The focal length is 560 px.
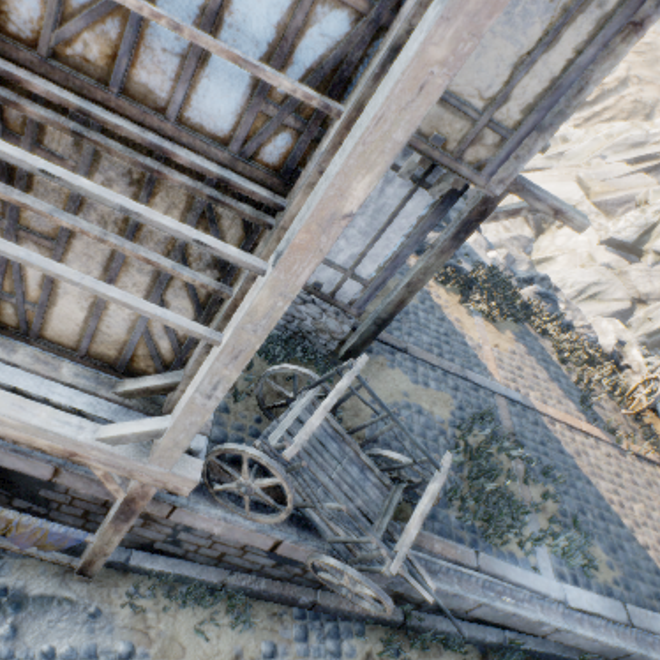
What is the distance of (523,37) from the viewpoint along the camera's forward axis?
5997 millimetres

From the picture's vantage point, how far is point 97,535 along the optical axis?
6.91 meters

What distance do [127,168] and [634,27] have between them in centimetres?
518

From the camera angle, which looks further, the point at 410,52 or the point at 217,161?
the point at 217,161

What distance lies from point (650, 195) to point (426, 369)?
3291 cm

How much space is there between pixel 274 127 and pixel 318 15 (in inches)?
32.4

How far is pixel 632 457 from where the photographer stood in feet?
43.3

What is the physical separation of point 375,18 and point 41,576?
26.2 feet

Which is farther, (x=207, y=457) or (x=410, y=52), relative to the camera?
(x=207, y=457)

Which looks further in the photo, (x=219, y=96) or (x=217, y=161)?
(x=217, y=161)

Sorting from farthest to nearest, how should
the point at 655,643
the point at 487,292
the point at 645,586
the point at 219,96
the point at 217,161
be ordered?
the point at 487,292 → the point at 645,586 → the point at 655,643 → the point at 217,161 → the point at 219,96

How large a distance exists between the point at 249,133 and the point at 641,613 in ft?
32.5

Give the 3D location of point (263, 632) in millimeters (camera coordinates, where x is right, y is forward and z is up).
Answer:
(-1014, 8261, -4406)

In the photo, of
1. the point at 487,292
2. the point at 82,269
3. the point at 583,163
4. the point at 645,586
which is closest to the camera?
the point at 82,269

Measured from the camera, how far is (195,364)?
549cm

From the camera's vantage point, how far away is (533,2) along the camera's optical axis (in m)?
5.78

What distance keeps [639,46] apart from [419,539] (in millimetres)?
66481

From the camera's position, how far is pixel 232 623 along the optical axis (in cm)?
813

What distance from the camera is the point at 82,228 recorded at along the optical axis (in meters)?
4.51

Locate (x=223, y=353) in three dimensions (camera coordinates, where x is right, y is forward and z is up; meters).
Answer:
(-0.89, 4.52, -0.19)

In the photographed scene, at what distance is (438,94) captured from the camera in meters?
3.11

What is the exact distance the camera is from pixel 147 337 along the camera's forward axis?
5725 mm

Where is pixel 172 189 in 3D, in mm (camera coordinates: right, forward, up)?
(-1340, 4581, 1175)
